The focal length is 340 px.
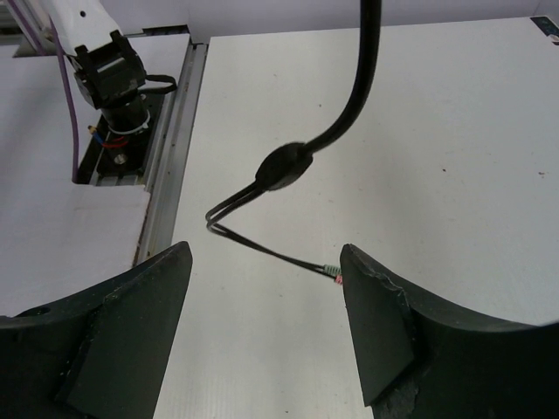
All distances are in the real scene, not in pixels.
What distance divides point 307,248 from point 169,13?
1.996 feet

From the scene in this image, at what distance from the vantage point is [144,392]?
99 mm

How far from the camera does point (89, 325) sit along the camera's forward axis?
0.069 m

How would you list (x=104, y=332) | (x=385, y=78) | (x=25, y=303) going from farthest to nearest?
(x=385, y=78), (x=25, y=303), (x=104, y=332)

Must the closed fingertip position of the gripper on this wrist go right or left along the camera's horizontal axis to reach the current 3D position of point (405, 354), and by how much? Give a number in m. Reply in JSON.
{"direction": "right", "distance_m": 0.035}

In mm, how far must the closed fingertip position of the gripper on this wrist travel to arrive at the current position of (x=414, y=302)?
75

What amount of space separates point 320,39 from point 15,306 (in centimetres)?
66.9

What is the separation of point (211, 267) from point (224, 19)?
57.5 cm

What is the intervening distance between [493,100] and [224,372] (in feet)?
1.863

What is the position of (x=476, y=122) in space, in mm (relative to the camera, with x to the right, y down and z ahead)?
(303, -142, 521)

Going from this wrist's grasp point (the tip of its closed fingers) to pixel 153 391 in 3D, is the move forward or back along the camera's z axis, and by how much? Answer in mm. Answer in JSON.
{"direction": "back", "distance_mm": 43}

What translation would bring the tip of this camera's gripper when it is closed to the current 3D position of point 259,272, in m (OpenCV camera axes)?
(-0.017, 0.050, 0.245)

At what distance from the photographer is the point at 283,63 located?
2.113 ft

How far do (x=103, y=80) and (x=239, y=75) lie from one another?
0.259 metres

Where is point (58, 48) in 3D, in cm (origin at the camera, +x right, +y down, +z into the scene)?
(-27.6, -20.8, 42.3)

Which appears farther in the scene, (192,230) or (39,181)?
(39,181)

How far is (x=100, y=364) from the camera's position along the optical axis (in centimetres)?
7.3

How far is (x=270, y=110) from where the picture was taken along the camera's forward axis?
56.5 centimetres

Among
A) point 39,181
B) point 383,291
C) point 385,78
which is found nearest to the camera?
point 383,291

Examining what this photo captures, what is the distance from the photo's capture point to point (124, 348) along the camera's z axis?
8.5 centimetres

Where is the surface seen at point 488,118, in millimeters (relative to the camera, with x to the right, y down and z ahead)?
(324, -150, 525)

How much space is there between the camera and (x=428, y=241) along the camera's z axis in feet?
1.334

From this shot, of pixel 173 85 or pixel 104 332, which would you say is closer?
pixel 104 332

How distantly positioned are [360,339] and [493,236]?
1.207ft

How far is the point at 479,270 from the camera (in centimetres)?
38.1

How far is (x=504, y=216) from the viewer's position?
42.0cm

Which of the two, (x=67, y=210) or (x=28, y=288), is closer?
(x=28, y=288)
